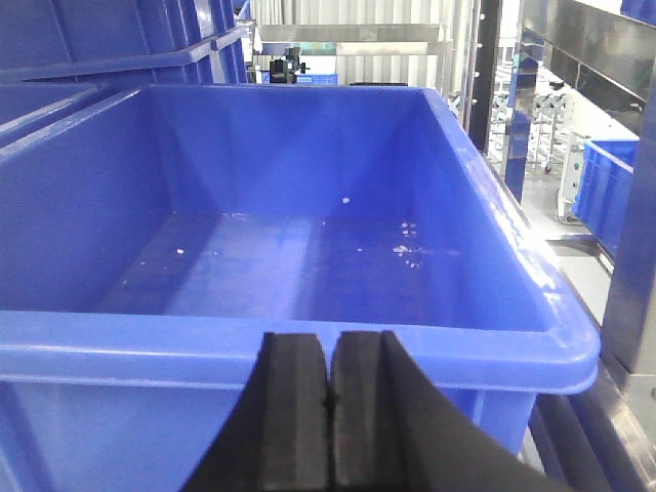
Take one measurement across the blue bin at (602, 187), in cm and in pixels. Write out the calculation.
Actual span ≈ 19.7 cm
Edge pixels: (594, 234), (612, 140)
Span in the image = √((612 − 594)² + (234 − 140)²) = 96 px
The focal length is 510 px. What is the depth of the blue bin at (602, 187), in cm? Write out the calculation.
Depth = focal length × actual span ÷ span in the image = 510 × 19.7 ÷ 96 = 104.7 cm
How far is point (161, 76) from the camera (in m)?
0.619
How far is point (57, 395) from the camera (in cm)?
21.3
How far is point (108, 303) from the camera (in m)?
0.484
